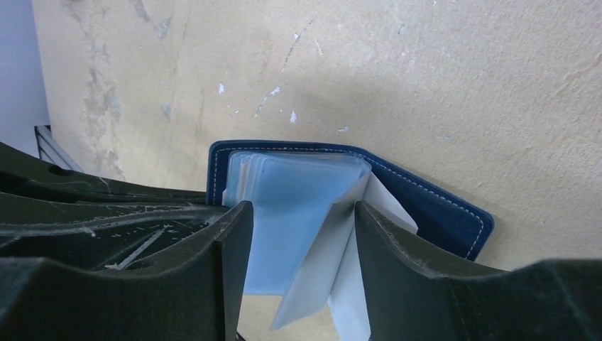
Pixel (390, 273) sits 87 mm from the camera.
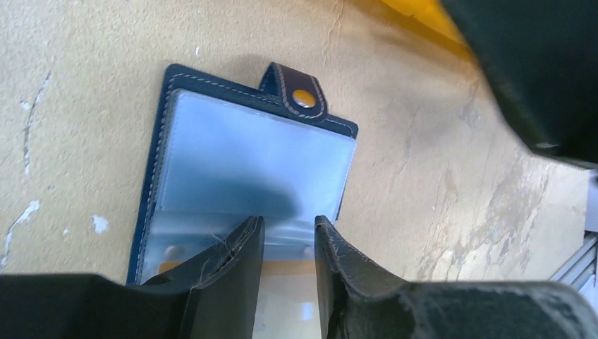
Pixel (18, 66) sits 100 mm from the camera.
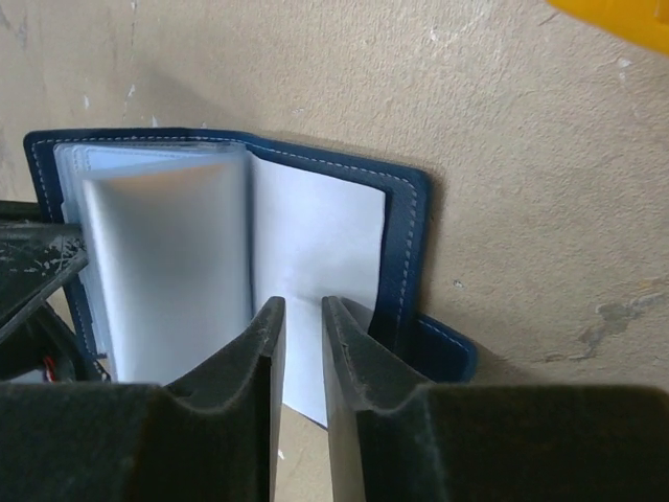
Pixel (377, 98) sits 124 mm from the camera.
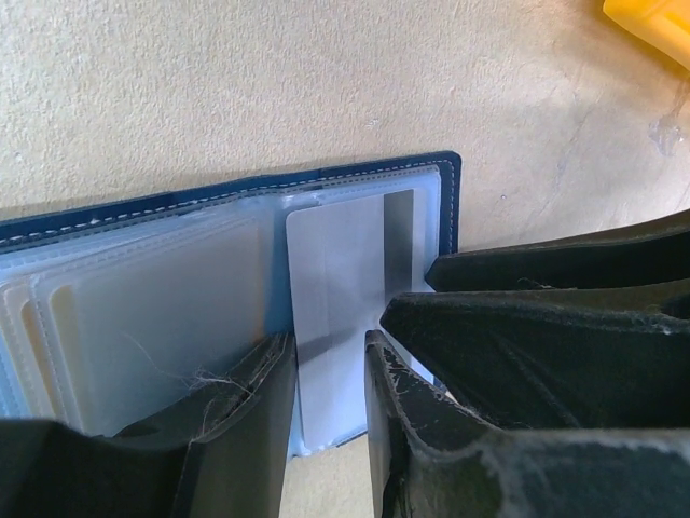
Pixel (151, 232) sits 122 mm from the camera.
